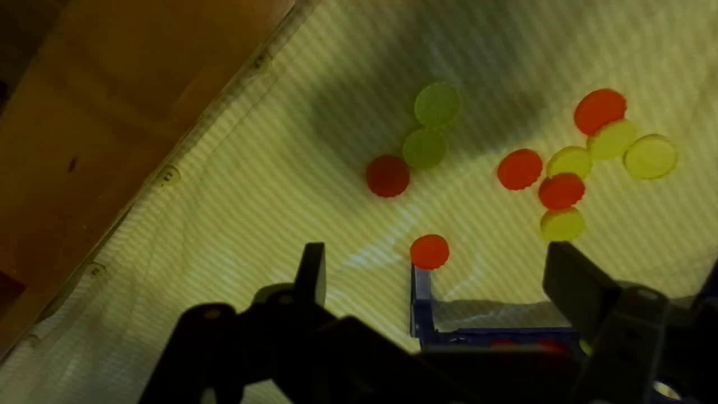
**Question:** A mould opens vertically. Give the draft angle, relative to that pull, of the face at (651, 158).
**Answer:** approx. 88 deg

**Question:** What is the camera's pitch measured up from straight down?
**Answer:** approx. 29 deg

